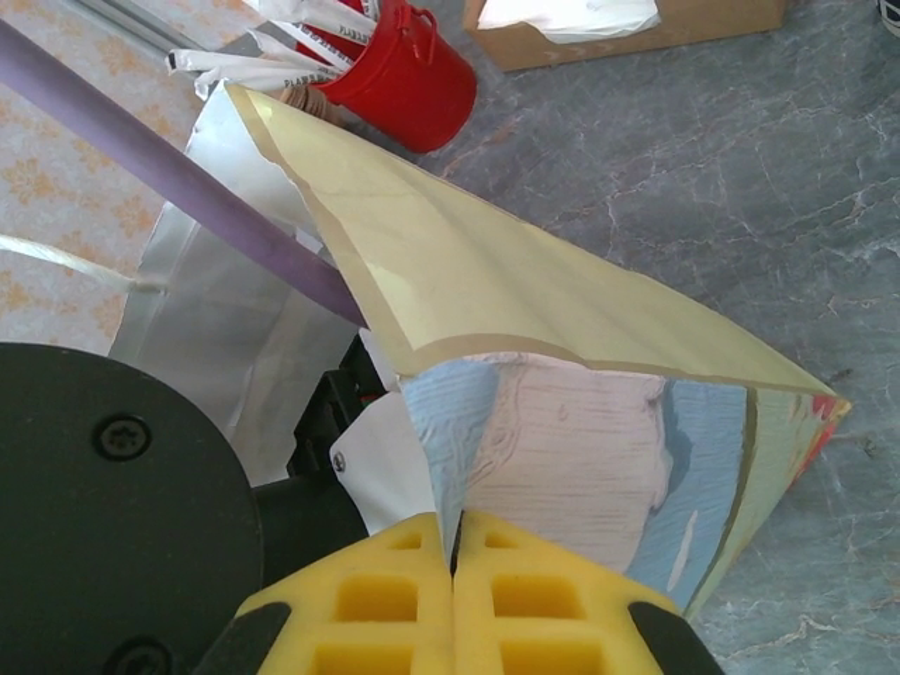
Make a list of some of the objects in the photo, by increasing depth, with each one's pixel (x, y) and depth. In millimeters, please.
1. white wrapped stick: [179, 59], 342 mm
2. white wrapped stick: [253, 78], 365 mm
3. white wrapped stick: [332, 55], 408 mm
4. red bucket: [408, 83], 414 mm

